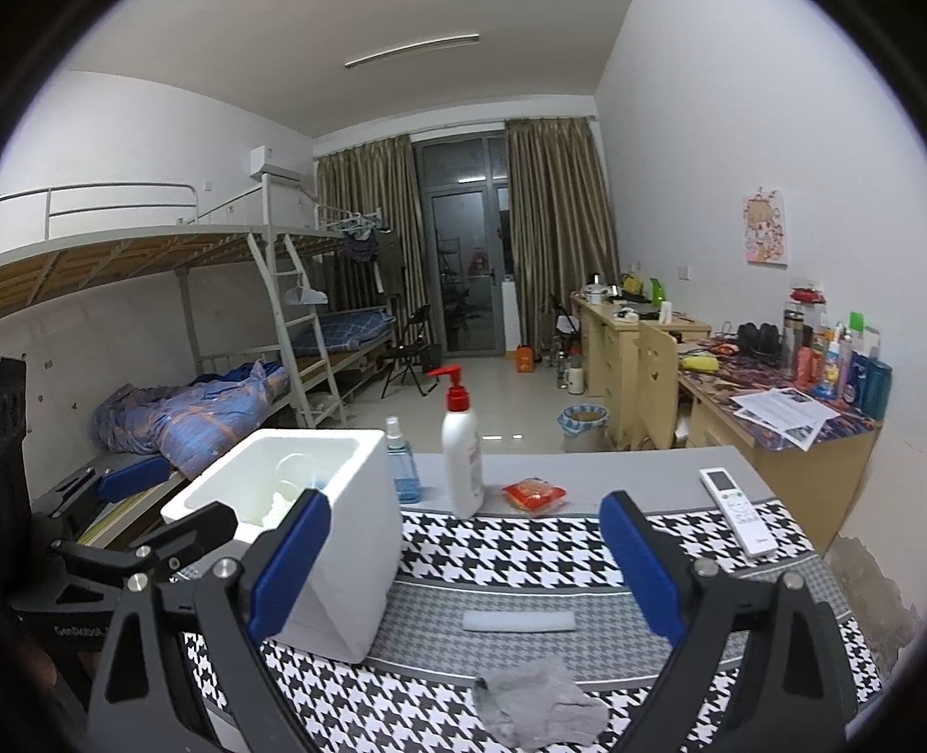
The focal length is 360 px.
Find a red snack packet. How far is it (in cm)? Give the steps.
Position in the image: (533, 496)
Edge pixels: (511, 503), (557, 486)
Span in pixels = √((557 − 511)² + (503 − 486)²) = 49 px
Actual span ≈ 6.5 cm
Distance from the camera = focal length × actual span ÷ span in pixels = 360 × 6.5 ÷ 49 = 47.8 cm
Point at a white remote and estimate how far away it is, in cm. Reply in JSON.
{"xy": [736, 510], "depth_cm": 34.3}
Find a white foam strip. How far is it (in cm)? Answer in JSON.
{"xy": [518, 623], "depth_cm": 28.1}
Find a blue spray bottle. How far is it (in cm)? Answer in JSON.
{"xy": [402, 464], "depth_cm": 48.3}
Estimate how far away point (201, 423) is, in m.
1.227
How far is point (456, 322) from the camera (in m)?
4.112
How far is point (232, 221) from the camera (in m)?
2.389
